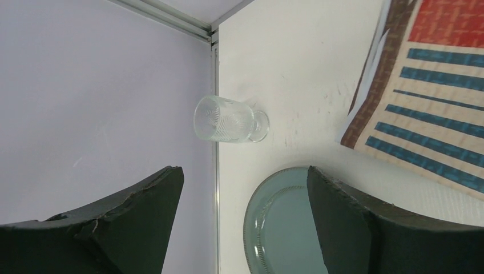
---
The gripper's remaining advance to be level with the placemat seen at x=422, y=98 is 14.1 centimetres.
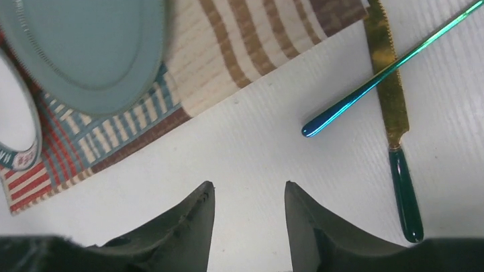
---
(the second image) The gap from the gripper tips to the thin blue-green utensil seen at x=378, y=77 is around 12.8 centimetres.
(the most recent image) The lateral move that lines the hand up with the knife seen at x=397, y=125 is 10.7 centimetres to the right.
